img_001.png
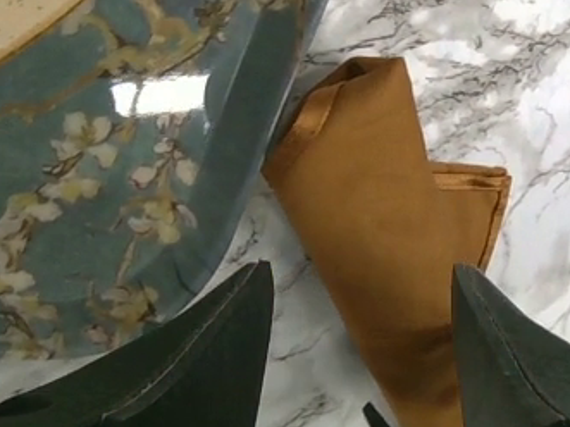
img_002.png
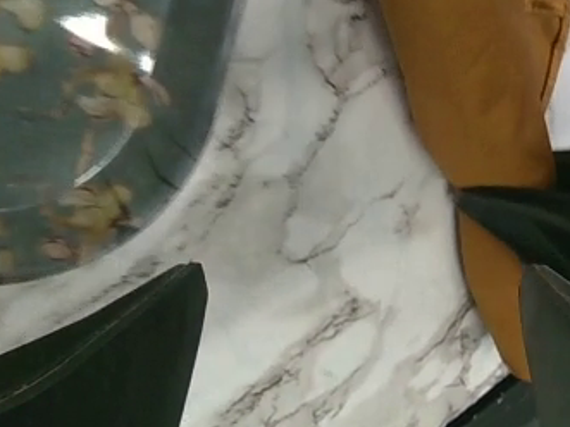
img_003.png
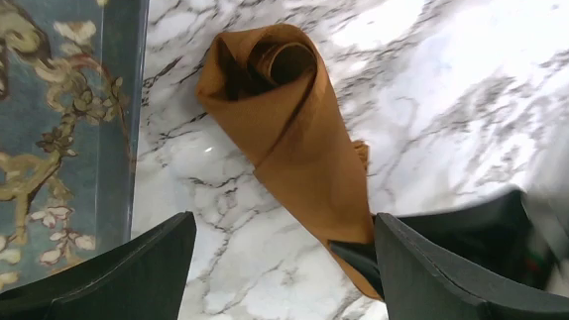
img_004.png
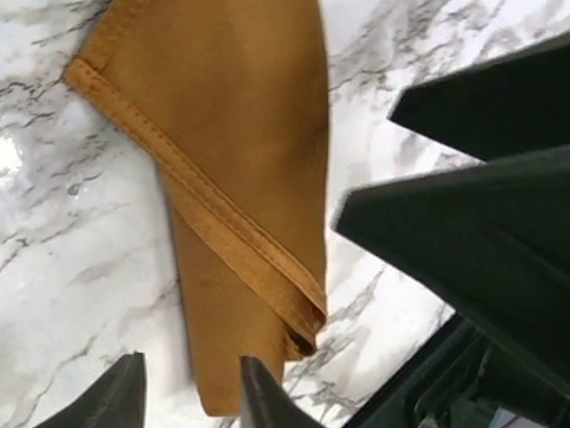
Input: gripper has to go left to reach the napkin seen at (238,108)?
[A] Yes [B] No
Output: B
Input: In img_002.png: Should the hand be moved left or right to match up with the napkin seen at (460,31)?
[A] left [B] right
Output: B
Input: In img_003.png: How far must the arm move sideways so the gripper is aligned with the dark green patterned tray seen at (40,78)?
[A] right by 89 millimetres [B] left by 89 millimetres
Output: B
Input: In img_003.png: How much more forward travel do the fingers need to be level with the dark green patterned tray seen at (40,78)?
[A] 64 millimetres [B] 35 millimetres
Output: B
